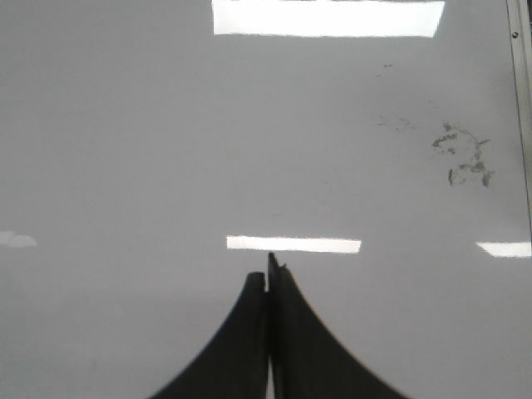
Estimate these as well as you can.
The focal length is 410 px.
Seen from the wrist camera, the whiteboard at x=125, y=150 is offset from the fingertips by 5 inches left.
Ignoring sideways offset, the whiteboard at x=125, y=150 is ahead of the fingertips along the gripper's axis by 10 inches.
